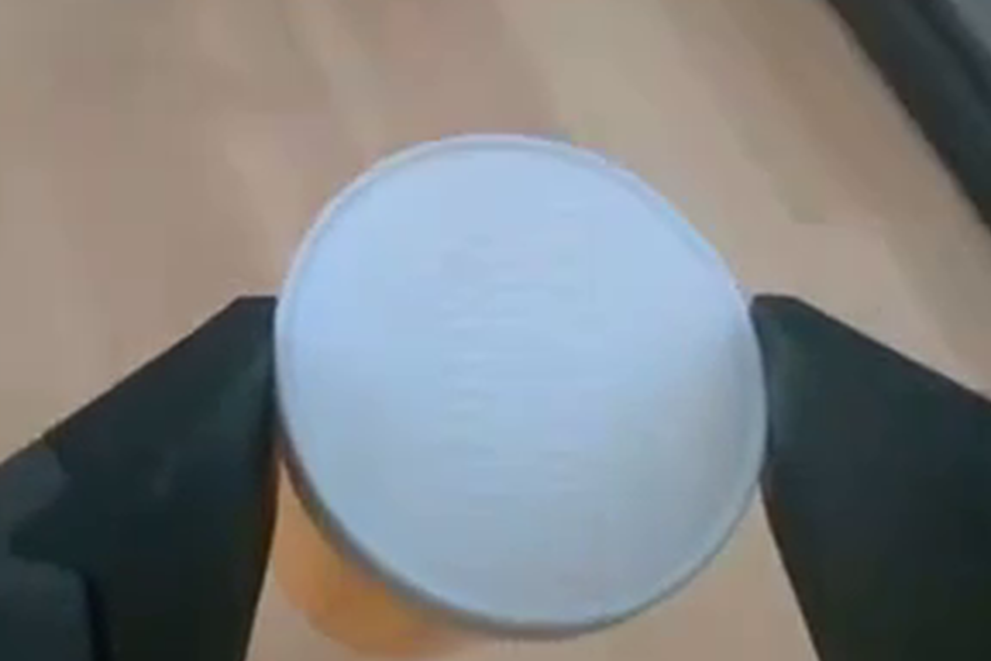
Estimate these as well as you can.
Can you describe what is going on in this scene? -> Two dark gripper jaws are on either side of a round white lid, seen from above. Part of something orange shows beneath the lid, and the background is a light wood-like surface. A dark edge is visible in the top right corner.
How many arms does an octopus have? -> Eight
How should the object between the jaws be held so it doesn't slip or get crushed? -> Firmly but gently, by opposite sides
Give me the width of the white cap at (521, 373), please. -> 4.2 cm.
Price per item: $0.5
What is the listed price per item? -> The listed price is $0.5 per item.
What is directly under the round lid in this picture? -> An orange object, partly hidden
